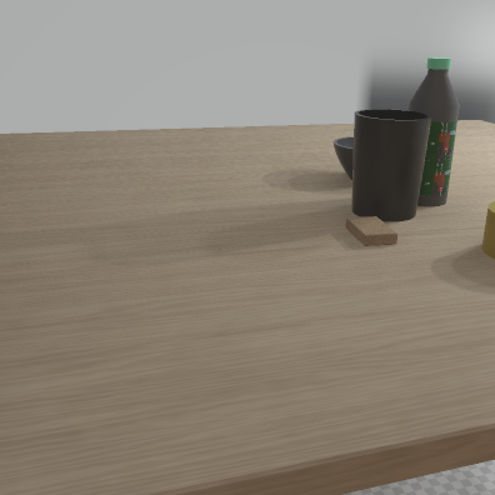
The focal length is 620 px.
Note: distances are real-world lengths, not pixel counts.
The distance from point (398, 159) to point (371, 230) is 10 centimetres.
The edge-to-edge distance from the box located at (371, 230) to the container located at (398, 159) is 2 centimetres.
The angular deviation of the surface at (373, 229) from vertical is 88 degrees.
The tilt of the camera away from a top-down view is 69 degrees.
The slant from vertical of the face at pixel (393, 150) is 2 degrees.
